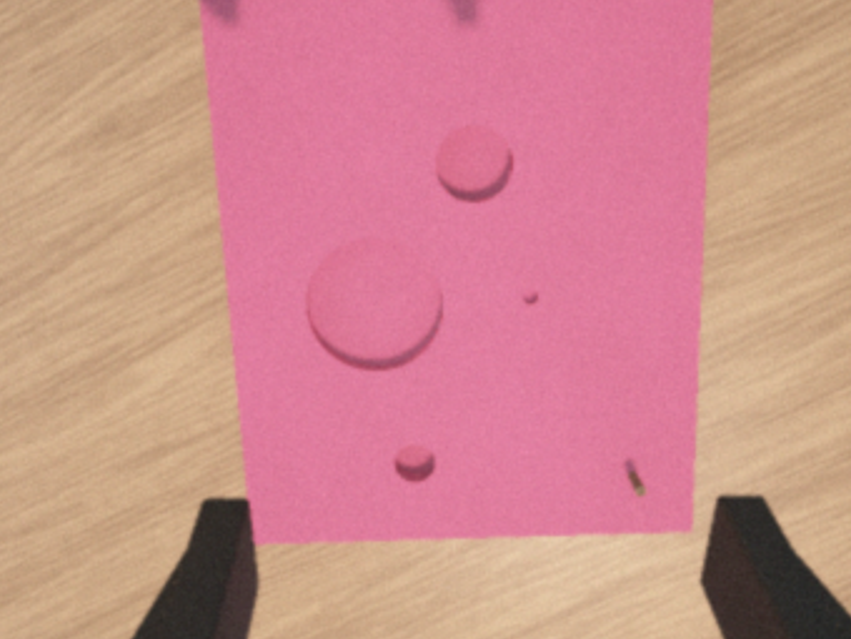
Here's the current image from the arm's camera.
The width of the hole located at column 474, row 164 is 1.1in.
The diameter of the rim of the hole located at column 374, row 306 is 2.0in.
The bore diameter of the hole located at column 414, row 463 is 0.6in.
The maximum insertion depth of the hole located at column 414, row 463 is 0.3in.
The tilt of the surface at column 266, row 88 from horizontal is 0°.
